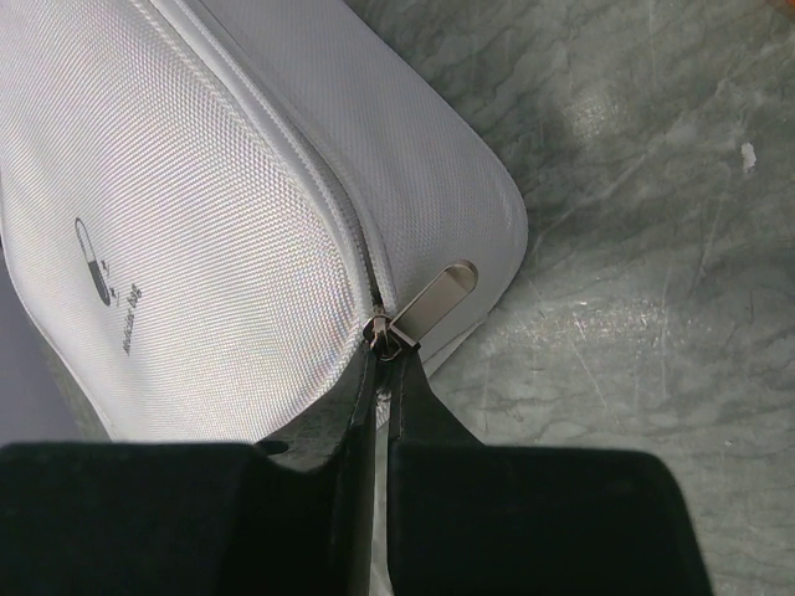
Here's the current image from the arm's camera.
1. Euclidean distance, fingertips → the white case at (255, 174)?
It measures 6.5 centimeters.
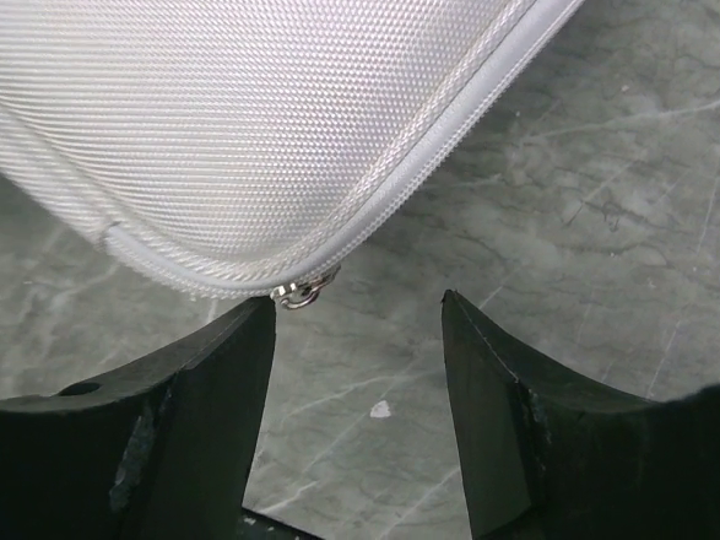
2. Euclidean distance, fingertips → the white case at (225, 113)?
It measures 6.7 centimeters.
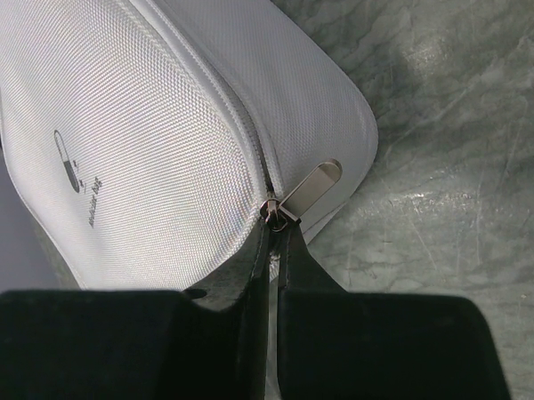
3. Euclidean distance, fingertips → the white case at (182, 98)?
It measures 6.5 centimeters.
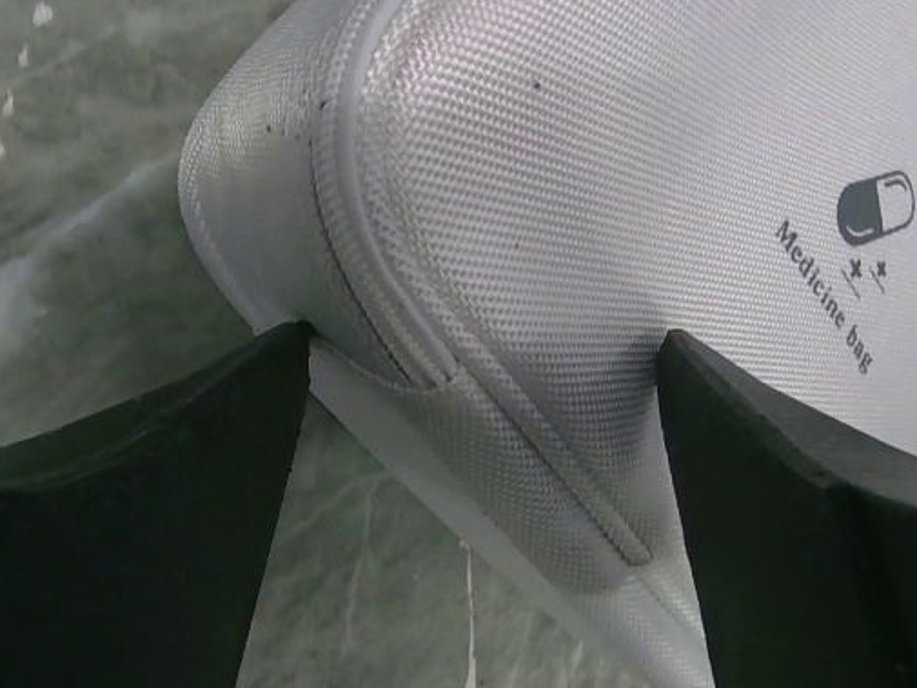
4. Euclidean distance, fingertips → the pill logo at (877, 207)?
It measures 11.9 centimeters.
